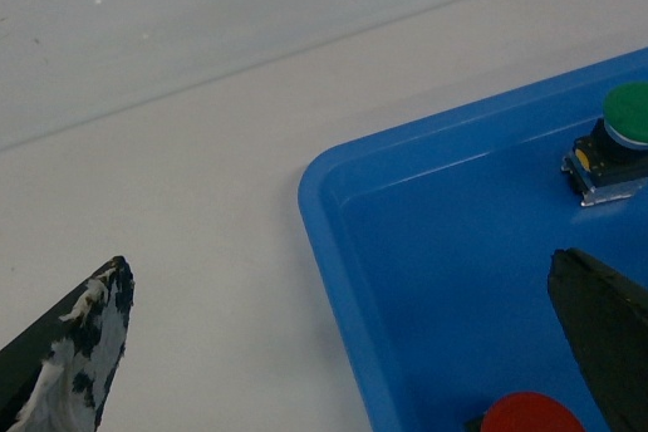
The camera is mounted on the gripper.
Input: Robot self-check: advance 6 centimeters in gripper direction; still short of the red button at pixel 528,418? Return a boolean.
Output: false
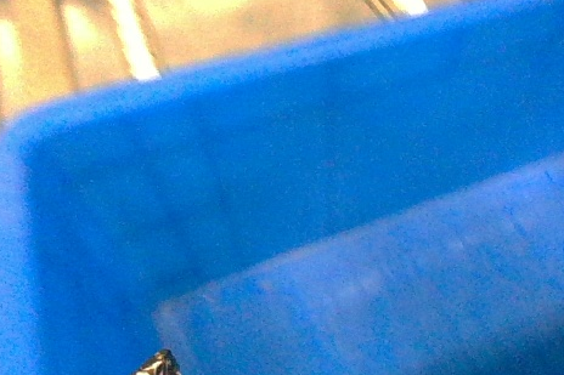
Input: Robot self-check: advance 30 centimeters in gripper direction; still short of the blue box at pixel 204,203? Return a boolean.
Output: false
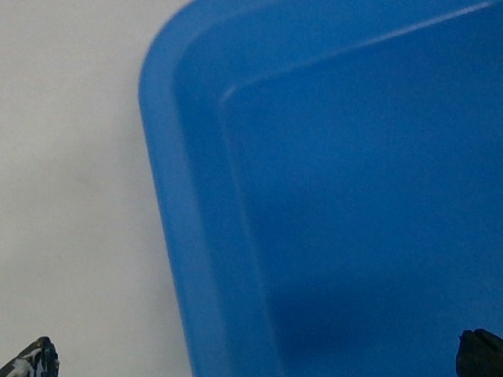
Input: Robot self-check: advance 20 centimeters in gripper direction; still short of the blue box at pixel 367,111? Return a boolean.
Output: false
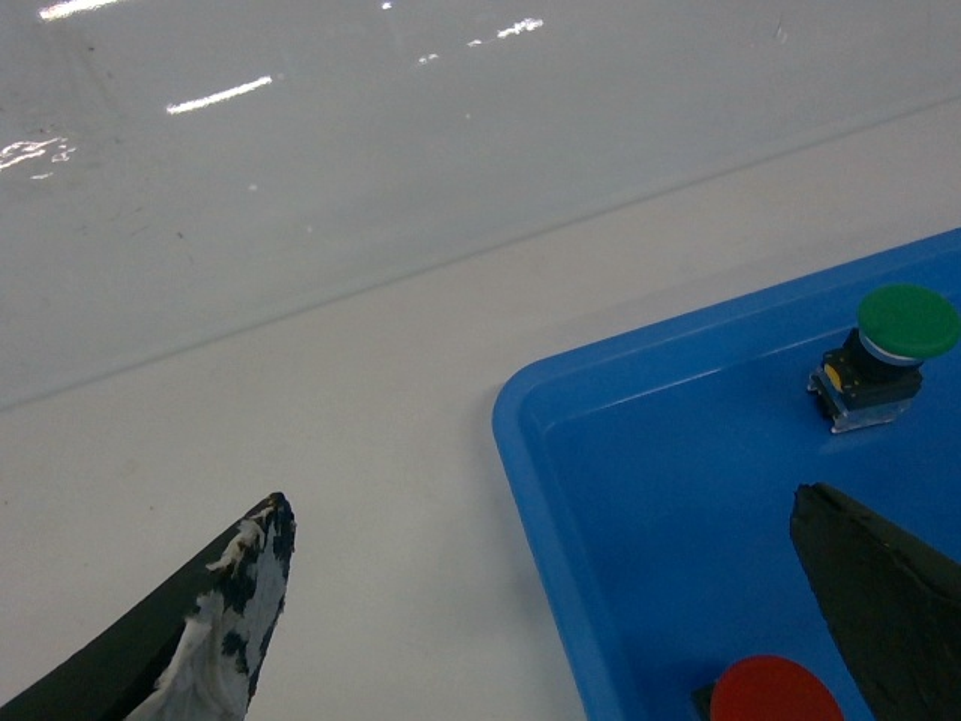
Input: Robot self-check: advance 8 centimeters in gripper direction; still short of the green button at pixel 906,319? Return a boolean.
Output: true
